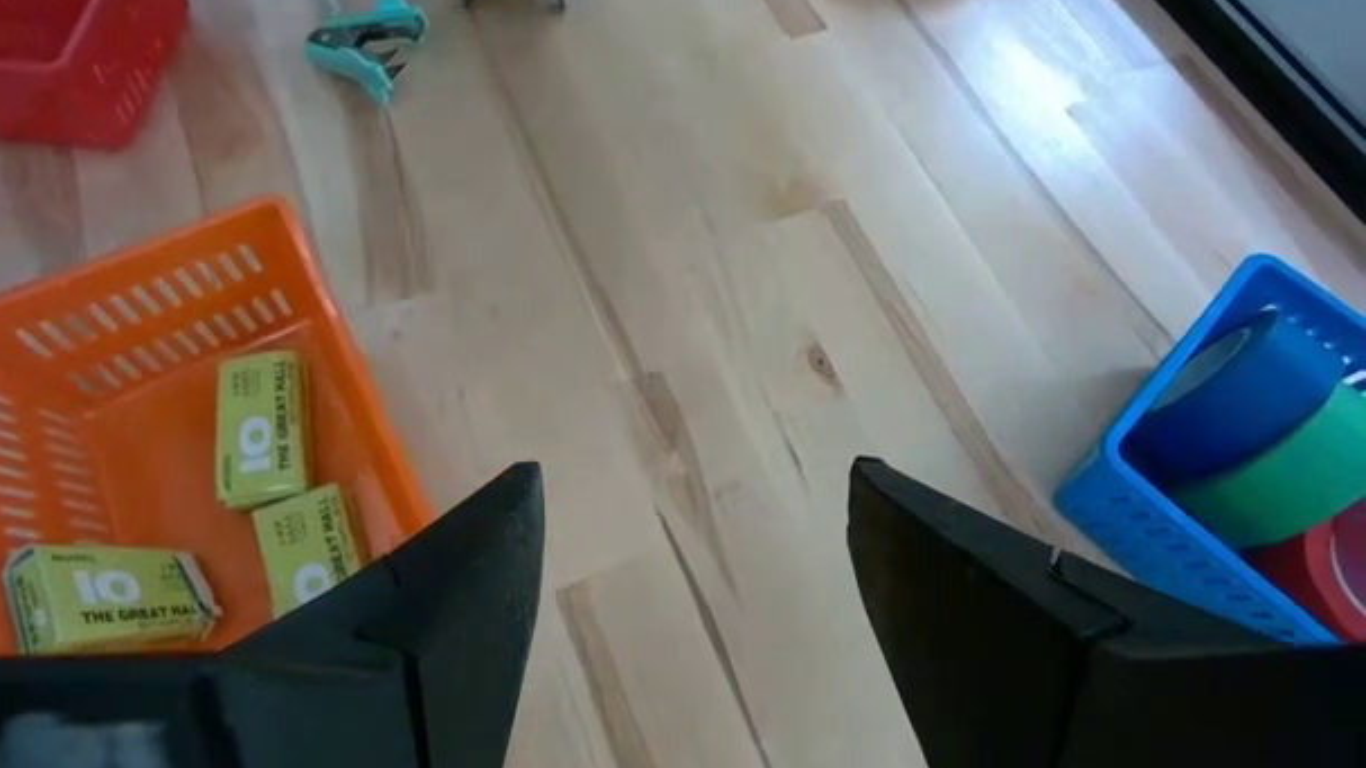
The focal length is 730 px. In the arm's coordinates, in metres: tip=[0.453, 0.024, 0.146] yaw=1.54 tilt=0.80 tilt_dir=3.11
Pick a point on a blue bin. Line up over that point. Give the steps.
Blue bin: pixel (1117, 505)
Where the gripper would land: (672, 630)
Offset right in the image ≈ 0.145 m
Offset up in the image ≈ 0.035 m
Image right, in the arm's axes = (cos(yaw), sin(yaw)) = (cos(1.54), sin(1.54)) = (0.031, 1.000)
Image up, in the arm's axes = (-sin(yaw), cos(yaw)) = (-1.000, 0.031)
Move = offset right × image right + offset up × image up = 0.145 × (0.031, 1.000) + 0.035 × (-1.000, 0.031) = (-0.031, 0.146) m
Target = tip + move = (0.453, 0.024) + (-0.031, 0.146) = (0.422, 0.170) m
Distance to move = √((-0.031)² + 0.146²) = 0.149 m
Lined up before moving (within 0.02 m)? 0.149 ≥ 0.02, so no
